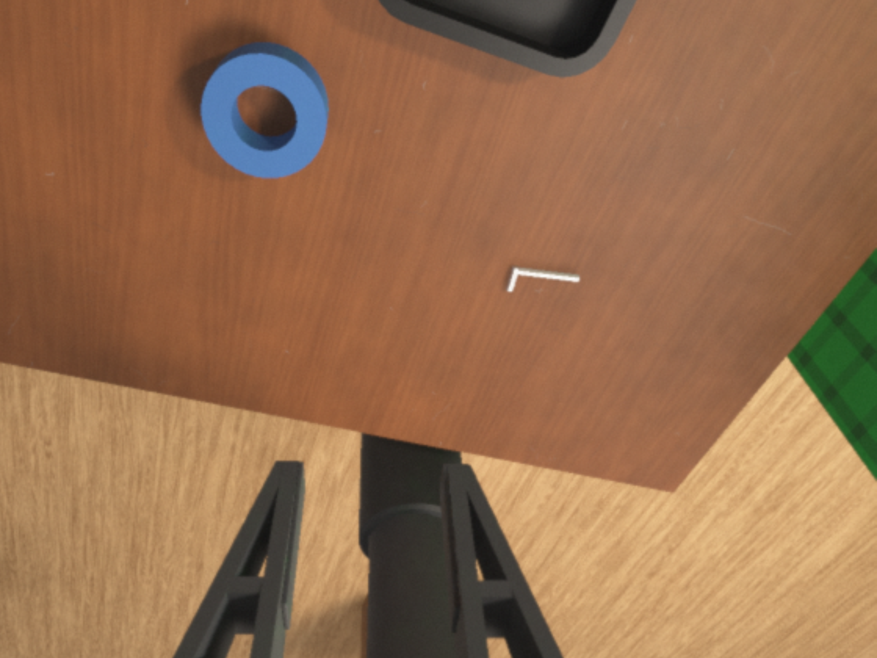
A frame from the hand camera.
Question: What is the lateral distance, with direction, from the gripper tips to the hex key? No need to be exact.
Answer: Right 4 inches.

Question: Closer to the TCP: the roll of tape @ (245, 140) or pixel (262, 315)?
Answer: The roll of tape.

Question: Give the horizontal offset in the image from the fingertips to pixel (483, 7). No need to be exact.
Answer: Right 2 inches.

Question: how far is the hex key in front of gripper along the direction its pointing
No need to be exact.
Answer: 10 inches.

